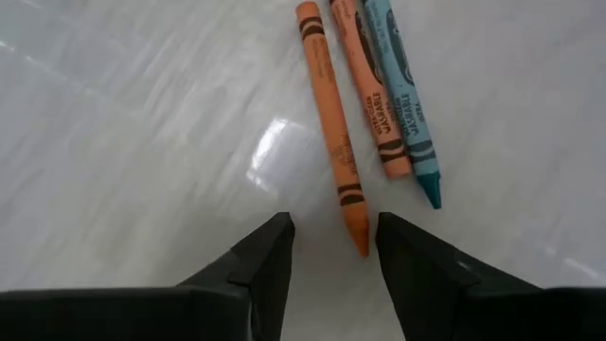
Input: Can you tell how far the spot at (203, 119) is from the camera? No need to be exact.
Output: roughly 11 cm
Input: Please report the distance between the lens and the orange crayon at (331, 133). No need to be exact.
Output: roughly 10 cm
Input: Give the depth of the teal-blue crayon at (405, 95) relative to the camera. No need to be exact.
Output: roughly 10 cm
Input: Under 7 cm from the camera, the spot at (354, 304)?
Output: no
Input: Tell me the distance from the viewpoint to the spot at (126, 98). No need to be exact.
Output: roughly 11 cm
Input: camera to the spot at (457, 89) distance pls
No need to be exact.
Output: roughly 11 cm
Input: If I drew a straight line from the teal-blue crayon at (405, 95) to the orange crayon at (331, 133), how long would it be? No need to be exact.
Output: roughly 3 cm
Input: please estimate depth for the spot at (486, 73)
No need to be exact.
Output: roughly 11 cm
